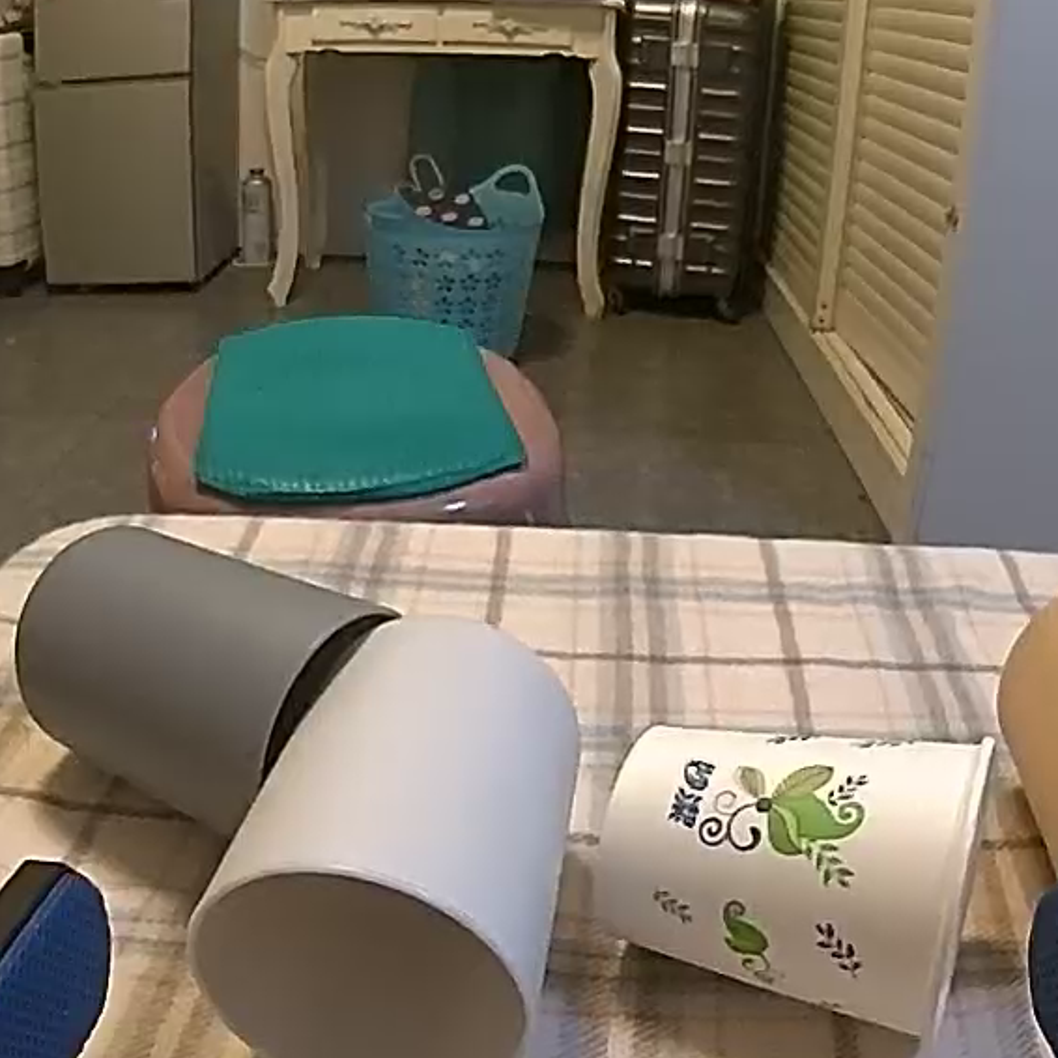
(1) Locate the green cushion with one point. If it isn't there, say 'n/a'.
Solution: x=354, y=434
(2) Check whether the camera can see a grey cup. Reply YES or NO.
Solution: YES
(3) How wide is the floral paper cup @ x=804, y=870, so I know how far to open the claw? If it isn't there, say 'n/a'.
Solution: 5.6 cm
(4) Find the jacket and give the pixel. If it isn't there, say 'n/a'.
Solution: n/a
